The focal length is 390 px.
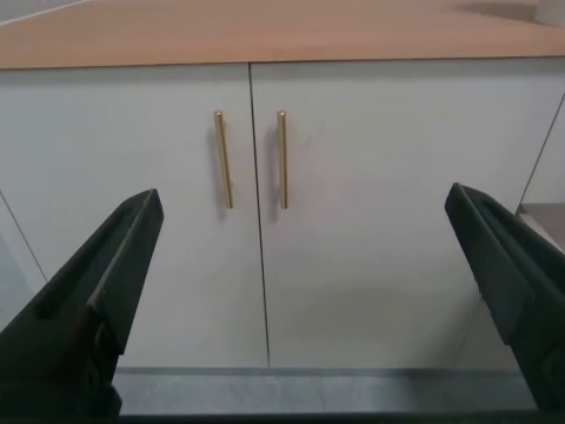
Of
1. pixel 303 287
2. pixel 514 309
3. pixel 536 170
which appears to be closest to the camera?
pixel 514 309

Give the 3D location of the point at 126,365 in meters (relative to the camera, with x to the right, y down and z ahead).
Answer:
(-0.319, 0.315, 0.775)

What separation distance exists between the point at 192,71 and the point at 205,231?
0.231 meters

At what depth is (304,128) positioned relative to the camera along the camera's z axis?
1.529 feet

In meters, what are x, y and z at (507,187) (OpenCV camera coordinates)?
(0.304, -0.033, 0.517)

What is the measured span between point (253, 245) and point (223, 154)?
17.1 centimetres

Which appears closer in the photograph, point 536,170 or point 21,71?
point 21,71

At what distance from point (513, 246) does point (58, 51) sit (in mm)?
478

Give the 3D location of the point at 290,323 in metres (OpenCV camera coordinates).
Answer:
(0.014, 0.201, 0.693)

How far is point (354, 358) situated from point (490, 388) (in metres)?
0.314

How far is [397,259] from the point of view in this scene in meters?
0.596

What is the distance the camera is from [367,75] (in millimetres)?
427

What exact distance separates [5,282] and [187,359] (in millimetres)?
355

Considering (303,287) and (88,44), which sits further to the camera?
(303,287)

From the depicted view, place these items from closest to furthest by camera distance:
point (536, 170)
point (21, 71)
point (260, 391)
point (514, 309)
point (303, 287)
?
point (514, 309) < point (21, 71) < point (536, 170) < point (303, 287) < point (260, 391)

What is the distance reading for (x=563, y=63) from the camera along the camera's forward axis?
0.419m

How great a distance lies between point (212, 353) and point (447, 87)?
24.33 inches

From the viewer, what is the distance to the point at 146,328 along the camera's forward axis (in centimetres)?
69.8

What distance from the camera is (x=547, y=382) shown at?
79 millimetres

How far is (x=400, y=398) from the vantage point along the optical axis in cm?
79.8

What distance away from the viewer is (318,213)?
21.37 inches

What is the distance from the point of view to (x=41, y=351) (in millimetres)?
66

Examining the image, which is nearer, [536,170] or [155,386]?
[536,170]
